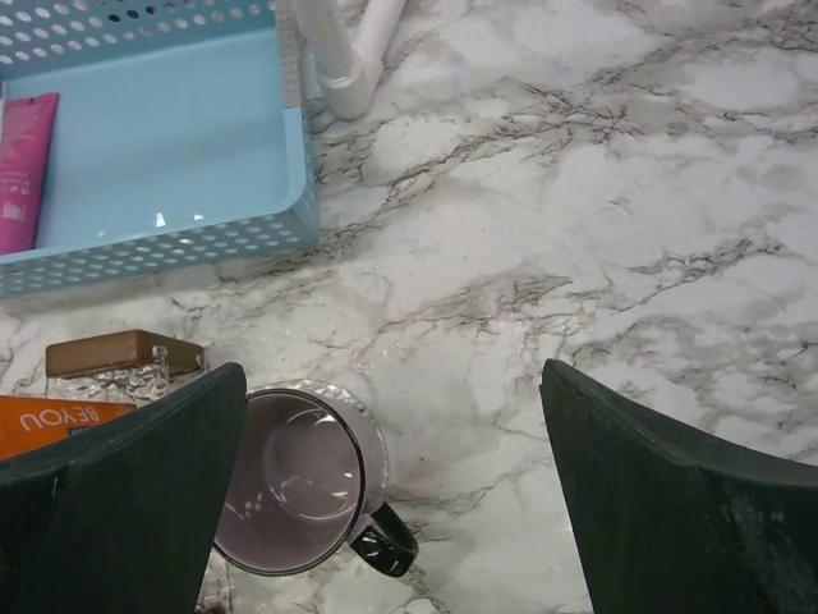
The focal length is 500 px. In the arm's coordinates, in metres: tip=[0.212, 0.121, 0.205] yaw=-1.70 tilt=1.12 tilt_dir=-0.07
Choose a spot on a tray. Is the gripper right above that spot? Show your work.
Tray: pixel (180, 163)
Where the gripper would land: (441, 409)
Gap right in the picture: about -0.197 m
Gap up in the picture: about 0.191 m
Picture right, in the arm's axes = (cos(yaw), sin(yaw)) = (cos(-1.70), sin(-1.70)) = (-0.129, -0.992)
Picture up, in the arm's axes = (-sin(yaw), cos(yaw)) = (0.992, -0.129)
Move = gap right * picture right + gap up * picture up = -0.197 * (-0.129, -0.992) + 0.191 * (0.992, -0.129) = (0.215, 0.171) m
Goal = tip + move = (0.212, 0.121) + (0.215, 0.171) = (0.427, 0.292) m
Distance to move = sqrt(0.215^2 + 0.171^2) = 0.275 m
Lined up (within 0.02 m)? 0.275 >= 0.02, so no
